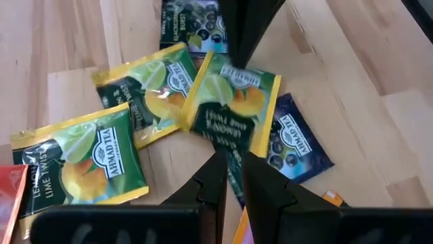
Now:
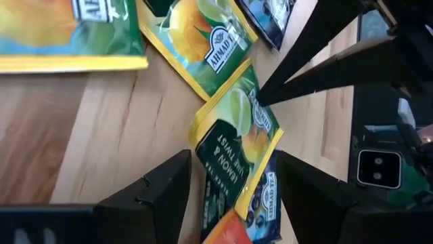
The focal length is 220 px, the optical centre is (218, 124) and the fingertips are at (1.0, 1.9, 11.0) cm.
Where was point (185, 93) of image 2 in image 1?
[178, 136]
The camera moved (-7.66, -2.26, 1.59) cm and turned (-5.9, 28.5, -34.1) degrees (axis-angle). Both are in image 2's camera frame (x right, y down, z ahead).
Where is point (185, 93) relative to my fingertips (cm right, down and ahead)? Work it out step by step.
In image 1: (178, 136)
Lens distortion: small
Corrected for the turn = (178, 136) rotated by (5.9, -28.5, 34.1) degrees = (56, 45)
Parallax in x = 56 - 185 = -129 px
Pixels from centre = 56 - 218 = -162 px
Depth = (focal length * move right - pixels from centre * move ahead) / parallax = (220 * (-7.66) - (-162) * 1.59) / (-129) = (-1685.2 - (-257.58)) / (-129) = -1427.62 / (-129) = 11.1 cm
Right of the camera = (x - centre x) * depth / focal length = (185 - 218) * 11.1 / 220 = -1.7 cm
Down from the camera = (y - centre y) * depth / focal length = (93 - 124) * 11.1 / 220 = -1.6 cm
From the fingertips = (right, down, depth) - fingertips = (-1.7, -1.6, 11.1) - (1.0, 1.9, 11.0) = (-2.7, -3.5, 0.1) cm
Between the fingers? no
